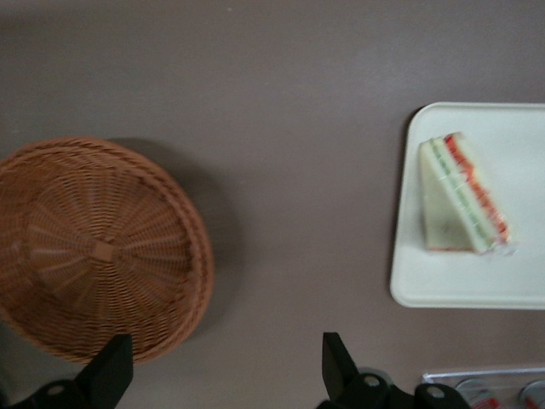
distance camera the beige tray @ (477, 285)

44.0 cm.

Determine the distance from the sandwich @ (464, 196) to the reddish-brown wicker basket @ (93, 246).

Approximately 44.9 cm.

Say whether point (18, 328) sits closer to the lens than the sandwich @ (464, 196) does. Reply YES or NO.

NO

How far back from the lens is the reddish-brown wicker basket @ (93, 246)?

Depth: 42.6 cm.

I'd like to know the distance between the beige tray @ (477, 285) and point (378, 212).

It's about 17.1 cm.

Of the two, point (319, 357) and point (101, 130), which one is farther back?

point (319, 357)

